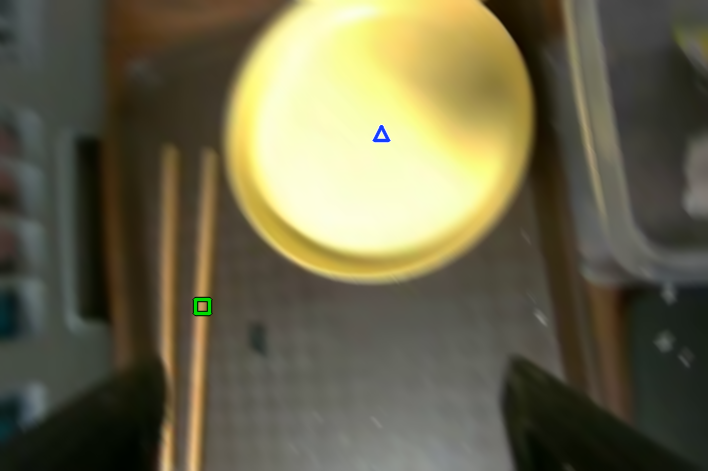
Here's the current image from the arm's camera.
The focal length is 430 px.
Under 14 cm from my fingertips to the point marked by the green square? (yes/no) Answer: no
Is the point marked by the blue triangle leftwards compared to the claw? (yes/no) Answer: no
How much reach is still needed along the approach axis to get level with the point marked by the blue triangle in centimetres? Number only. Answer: 20.5
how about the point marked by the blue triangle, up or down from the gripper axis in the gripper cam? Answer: up
